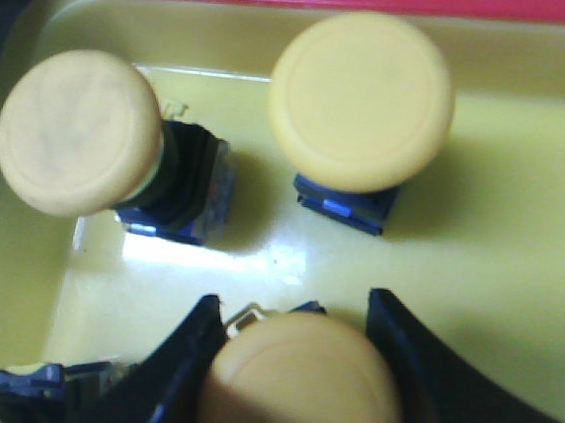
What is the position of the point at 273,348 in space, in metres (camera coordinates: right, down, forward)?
(-0.002, 0.025, 0.091)

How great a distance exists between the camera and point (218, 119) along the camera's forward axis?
0.611 ft

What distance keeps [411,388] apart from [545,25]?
0.12m

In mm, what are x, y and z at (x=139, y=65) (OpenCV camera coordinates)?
(-57, -58, 194)

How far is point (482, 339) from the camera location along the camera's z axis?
0.16 meters

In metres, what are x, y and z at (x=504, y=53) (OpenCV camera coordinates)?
(0.071, -0.050, 0.153)

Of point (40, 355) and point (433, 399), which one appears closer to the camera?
point (433, 399)

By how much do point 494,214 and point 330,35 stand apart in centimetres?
9.7

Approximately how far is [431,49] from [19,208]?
14.3 centimetres

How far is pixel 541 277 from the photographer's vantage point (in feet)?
0.53

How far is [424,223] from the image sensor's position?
0.553ft

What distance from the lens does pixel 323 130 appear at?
99 mm

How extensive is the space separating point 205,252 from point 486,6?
12.2 cm

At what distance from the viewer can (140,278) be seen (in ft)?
0.59

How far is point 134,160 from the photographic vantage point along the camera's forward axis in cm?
10.5

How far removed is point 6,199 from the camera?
0.543 feet

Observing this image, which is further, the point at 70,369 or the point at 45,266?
the point at 45,266

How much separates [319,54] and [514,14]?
7.7 centimetres

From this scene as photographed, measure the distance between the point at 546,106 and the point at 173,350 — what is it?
0.487 feet

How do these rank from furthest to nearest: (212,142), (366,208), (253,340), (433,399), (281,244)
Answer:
1. (281,244)
2. (212,142)
3. (366,208)
4. (253,340)
5. (433,399)

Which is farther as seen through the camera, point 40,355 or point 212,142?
point 40,355

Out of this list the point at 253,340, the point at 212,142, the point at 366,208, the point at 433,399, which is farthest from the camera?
the point at 212,142

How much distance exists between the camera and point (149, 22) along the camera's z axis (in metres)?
0.17
